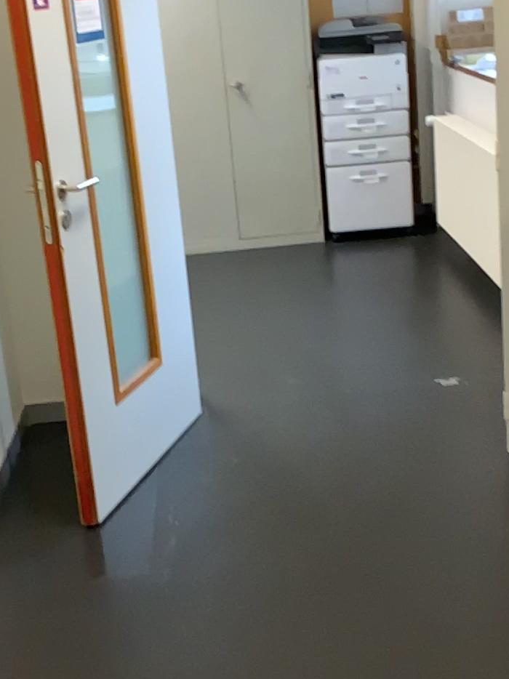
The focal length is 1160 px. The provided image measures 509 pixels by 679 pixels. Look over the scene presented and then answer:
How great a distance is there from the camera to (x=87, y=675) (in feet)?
8.84

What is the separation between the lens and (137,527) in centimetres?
340

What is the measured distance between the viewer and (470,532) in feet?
10.5

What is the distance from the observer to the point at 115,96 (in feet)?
12.0

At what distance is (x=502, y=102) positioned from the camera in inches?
120

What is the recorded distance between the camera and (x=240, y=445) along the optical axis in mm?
3902

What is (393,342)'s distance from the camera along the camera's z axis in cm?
491

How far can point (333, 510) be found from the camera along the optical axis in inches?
133

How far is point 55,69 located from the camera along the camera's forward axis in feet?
10.2
